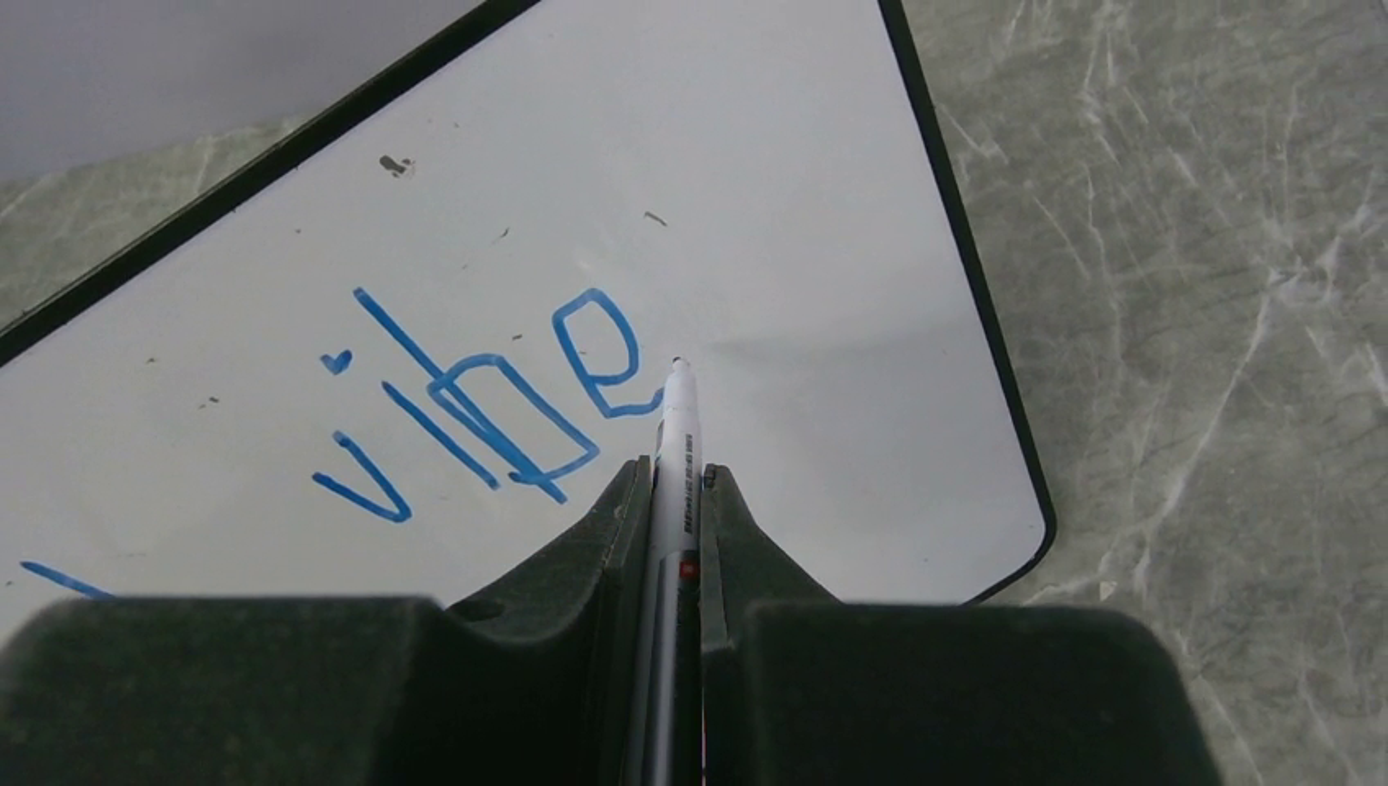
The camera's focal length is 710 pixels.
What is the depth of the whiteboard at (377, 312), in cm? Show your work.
Physical size ≈ 25.8 cm
Edges: (18, 324), (983, 292)
Apparent size = √((983 − 18)² + (324 − 292)²) = 966 px
Distance from the camera = focal length × physical size ÷ apparent size = 710 × 25.8 ÷ 966 = 19.0 cm
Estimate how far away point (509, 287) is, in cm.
18.6
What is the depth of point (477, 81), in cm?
16.2
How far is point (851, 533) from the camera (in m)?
0.274
